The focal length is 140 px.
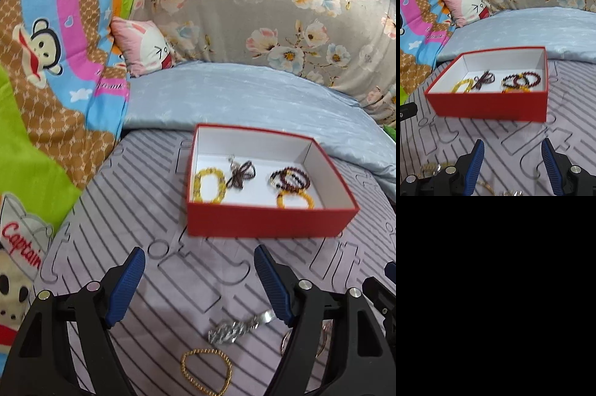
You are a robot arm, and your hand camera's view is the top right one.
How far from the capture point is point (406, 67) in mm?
456

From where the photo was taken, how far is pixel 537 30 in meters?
0.52

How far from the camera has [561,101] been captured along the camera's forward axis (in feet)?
0.83

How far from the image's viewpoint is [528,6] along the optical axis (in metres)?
0.95

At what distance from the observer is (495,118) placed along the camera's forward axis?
247mm

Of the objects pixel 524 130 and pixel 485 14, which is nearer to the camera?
pixel 524 130

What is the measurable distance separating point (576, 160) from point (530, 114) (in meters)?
0.10

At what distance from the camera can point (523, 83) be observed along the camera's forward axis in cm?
31.7

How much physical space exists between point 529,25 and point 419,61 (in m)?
0.52

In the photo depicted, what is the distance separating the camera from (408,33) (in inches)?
20.36

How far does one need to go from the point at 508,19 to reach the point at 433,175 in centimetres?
86.6

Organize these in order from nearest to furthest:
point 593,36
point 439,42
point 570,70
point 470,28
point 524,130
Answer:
point 524,130 → point 570,70 → point 593,36 → point 439,42 → point 470,28

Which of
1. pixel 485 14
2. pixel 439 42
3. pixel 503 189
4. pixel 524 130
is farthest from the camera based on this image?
pixel 485 14

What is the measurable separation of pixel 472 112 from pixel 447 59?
0.34 meters

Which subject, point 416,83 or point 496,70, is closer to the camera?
point 496,70

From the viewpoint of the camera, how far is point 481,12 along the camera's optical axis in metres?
0.94

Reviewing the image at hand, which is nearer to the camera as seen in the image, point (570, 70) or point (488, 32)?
point (570, 70)

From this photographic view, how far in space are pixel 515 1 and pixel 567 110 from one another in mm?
1075

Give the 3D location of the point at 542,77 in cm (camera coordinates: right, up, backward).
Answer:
(10.6, 5.0, -32.4)

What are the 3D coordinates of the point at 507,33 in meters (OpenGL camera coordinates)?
(0.032, 0.265, -0.537)

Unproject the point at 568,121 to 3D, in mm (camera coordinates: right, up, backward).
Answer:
(118, -39, -215)

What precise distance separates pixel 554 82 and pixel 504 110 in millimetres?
149

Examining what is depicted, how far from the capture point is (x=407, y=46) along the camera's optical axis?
493 mm
